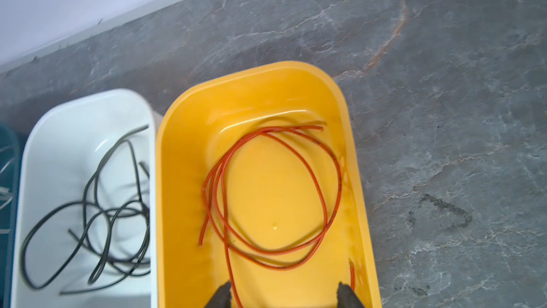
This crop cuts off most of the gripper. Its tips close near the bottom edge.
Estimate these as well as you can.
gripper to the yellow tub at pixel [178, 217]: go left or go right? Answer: Left
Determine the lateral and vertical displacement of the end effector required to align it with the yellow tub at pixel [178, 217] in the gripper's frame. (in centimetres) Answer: Left 9.1 cm, then down 4.4 cm
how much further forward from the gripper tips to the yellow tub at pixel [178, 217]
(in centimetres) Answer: About 10.4 cm
